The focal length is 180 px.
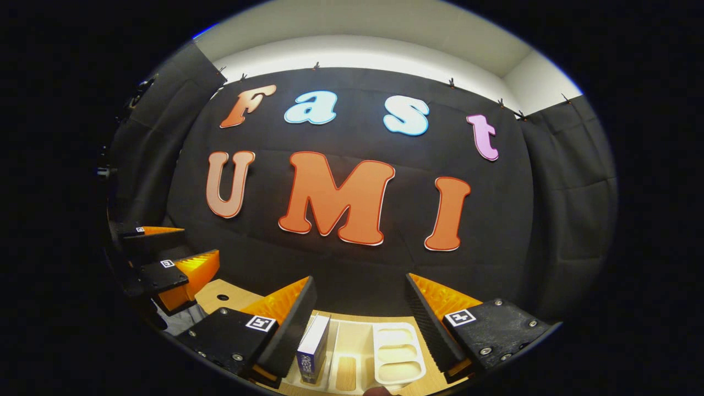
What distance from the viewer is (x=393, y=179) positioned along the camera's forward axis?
554 millimetres

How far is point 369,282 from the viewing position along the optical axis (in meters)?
0.55

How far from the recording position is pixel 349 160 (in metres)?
0.57

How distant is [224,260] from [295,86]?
94.9 cm

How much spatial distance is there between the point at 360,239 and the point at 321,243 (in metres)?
0.13

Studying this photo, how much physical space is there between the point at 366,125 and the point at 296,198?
375 mm

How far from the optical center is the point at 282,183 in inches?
22.43

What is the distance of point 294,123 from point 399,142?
40.4 centimetres

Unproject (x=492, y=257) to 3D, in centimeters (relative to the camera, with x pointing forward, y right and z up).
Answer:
(53.2, 60.2, -28.2)

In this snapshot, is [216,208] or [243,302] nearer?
[243,302]

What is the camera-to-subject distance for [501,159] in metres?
0.57

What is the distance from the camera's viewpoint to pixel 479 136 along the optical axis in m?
0.58

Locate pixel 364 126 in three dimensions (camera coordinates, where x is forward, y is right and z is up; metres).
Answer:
(0.586, 0.045, 0.292)

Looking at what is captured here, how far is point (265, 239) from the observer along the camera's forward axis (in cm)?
57.3

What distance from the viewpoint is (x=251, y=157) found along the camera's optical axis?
0.58 m

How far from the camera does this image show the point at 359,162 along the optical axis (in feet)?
1.85

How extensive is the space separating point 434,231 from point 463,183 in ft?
0.75

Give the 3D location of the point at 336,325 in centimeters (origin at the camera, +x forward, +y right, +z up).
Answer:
(31.4, -3.7, -34.1)

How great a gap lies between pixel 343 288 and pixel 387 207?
36.1 centimetres
